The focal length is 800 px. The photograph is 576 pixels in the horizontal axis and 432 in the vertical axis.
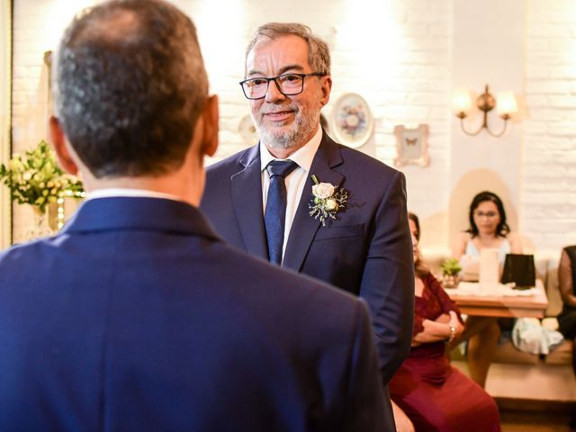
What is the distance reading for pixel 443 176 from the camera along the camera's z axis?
6.75m

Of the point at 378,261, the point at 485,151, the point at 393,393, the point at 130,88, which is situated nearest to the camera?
the point at 130,88

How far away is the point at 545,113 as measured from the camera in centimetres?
654

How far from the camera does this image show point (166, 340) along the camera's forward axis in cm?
78

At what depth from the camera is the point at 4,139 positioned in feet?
23.6

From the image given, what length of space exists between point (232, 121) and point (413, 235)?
9.02 ft

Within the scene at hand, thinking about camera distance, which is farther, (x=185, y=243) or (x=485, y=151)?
(x=485, y=151)

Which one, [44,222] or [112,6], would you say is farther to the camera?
[44,222]

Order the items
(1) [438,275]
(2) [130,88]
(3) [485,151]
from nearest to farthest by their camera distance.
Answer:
(2) [130,88]
(1) [438,275]
(3) [485,151]

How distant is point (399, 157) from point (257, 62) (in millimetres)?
4898

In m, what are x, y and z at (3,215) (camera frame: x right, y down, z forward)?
(-2.55, 0.00, 7.19)

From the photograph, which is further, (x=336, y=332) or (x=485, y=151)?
(x=485, y=151)

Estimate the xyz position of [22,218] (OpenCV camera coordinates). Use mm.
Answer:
(-2426, 21, 7359)

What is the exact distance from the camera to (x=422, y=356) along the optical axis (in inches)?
151

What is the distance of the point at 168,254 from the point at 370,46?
6.18m

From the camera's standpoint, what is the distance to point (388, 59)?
22.1 ft

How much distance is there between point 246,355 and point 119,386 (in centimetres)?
13

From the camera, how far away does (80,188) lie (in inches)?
230

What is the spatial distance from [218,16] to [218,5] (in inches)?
3.8

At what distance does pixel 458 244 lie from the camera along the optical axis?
624 centimetres

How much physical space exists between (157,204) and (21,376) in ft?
0.72

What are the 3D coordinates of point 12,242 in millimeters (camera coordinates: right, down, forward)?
(-2567, 247, 7480)

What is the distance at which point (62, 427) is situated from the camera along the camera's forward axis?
81 centimetres
